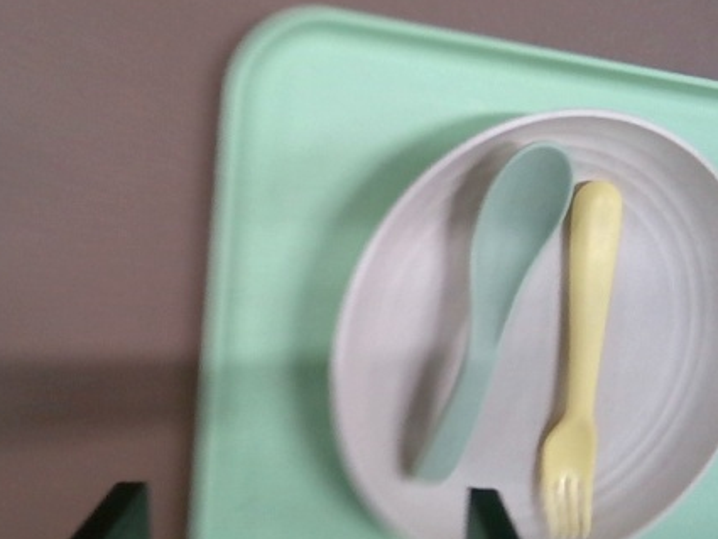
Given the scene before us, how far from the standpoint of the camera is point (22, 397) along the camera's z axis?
0.235 m

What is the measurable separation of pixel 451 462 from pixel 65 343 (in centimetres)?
15.8

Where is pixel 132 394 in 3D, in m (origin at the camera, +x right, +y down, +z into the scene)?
(-0.086, 0.048, 0.245)

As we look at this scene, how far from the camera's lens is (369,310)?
0.252 meters

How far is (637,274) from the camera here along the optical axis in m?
0.291

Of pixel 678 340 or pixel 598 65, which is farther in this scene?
pixel 678 340

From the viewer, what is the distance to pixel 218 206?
24.3cm

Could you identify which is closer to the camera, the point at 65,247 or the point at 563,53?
the point at 65,247

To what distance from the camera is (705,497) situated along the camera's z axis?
333 mm

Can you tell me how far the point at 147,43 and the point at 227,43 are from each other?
27 millimetres

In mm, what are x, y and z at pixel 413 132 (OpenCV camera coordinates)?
(21, -53, 257)

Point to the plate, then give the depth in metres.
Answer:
(679, 313), 0.298 metres

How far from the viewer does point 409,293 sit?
25.9 cm

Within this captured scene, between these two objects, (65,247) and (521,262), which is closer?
(65,247)

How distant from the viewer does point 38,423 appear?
0.779 ft

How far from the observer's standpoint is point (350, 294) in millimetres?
241

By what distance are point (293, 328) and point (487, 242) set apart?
0.272 feet

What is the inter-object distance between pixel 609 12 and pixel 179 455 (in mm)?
252
